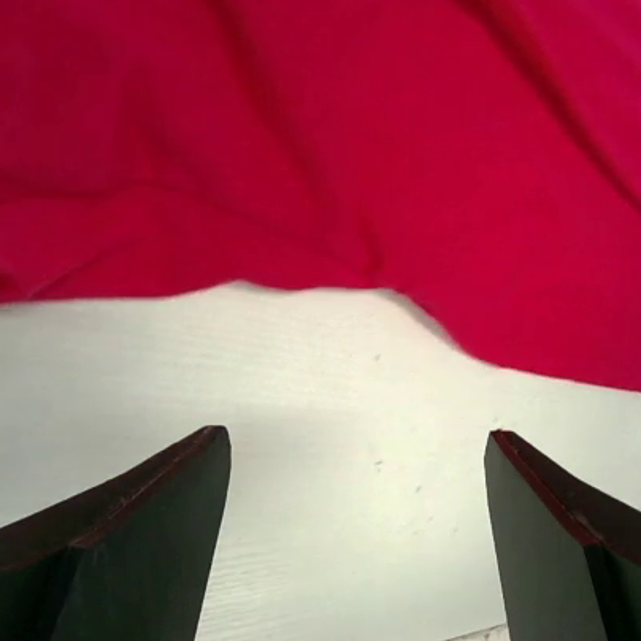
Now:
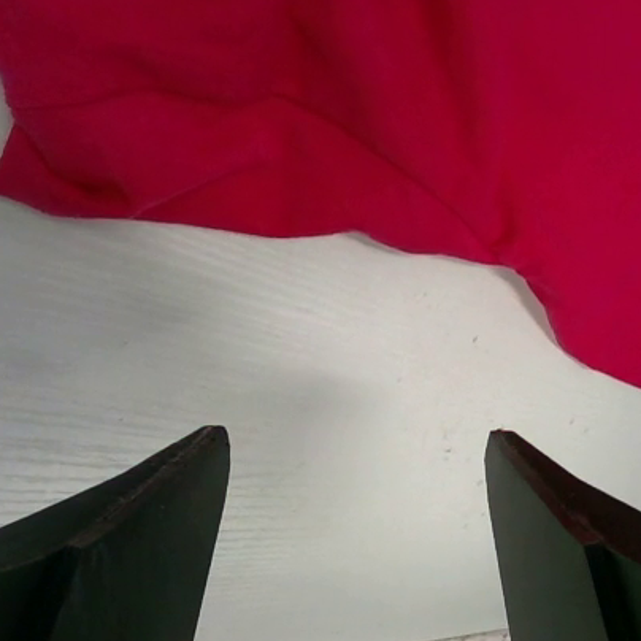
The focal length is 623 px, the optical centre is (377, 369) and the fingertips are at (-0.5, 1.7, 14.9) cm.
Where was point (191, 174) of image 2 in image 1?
[74, 257]
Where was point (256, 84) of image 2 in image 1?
[115, 176]
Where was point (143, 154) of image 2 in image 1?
[28, 247]
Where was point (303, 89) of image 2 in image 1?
[158, 173]
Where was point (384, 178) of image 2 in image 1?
[250, 232]
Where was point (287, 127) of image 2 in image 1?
[152, 205]
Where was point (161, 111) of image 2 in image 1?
[37, 211]
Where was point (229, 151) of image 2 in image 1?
[104, 233]
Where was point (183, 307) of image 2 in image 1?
[97, 369]
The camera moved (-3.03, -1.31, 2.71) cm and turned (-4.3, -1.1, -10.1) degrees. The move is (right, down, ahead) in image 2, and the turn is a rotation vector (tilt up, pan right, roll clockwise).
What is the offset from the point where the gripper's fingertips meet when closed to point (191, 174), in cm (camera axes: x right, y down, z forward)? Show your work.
Same point in image 1: (74, 257)
Lens distortion: small
With the camera's turn undone = (74, 257) rotated by (4.3, 1.1, 10.1) degrees = (111, 158)
Disparity in x = 111 - 191 = -80 px
Pixels from centre = 111 - 377 = -266 px
Depth = (focal length × move right - pixels from centre × move ahead) / disparity = (623 × (-3.03) - (-266) × 2.71) / (-80) = (-1887.69 - (-720.86)) / (-80) = -1166.83 / (-80) = 14.6 cm
Right of the camera = (x - centre x) × depth / focal length = (191 - 377) × 14.6 / 623 = -4.4 cm
Down from the camera = (y - centre y) × depth / focal length = (174 - 369) × 14.6 / 623 = -4.6 cm
From the fingertips = (right, down, depth) - fingertips = (-4.4, -4.6, 14.6) - (-0.5, 1.7, 14.9) = (-3.9, -6.3, -0.3) cm
Is that point where the fingertips would close? no
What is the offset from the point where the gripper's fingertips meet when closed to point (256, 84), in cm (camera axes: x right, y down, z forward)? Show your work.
Same point in image 1: (115, 176)
Lens distortion: small
With the camera's turn undone = (115, 176) rotated by (4.3, 1.1, 10.1) degrees = (164, 82)
Disparity in x = 164 - 256 = -92 px
Pixels from centre = 164 - 377 = -213 px
Depth = (focal length × move right - pixels from centre × move ahead) / disparity = (623 × (-3.03) - (-213) × 2.71) / (-92) = (-1887.69 - (-577.23)) / (-92) = -1310.46 / (-92) = 14.2 cm
Right of the camera = (x - centre x) × depth / focal length = (256 - 377) × 14.2 / 623 = -2.8 cm
Down from the camera = (y - centre y) × depth / focal length = (84 - 369) × 14.2 / 623 = -6.5 cm
From the fingertips = (right, down, depth) - fingertips = (-2.8, -6.5, 14.2) - (-0.5, 1.7, 14.9) = (-2.3, -8.2, -0.7) cm
Is that point where the fingertips would close? no
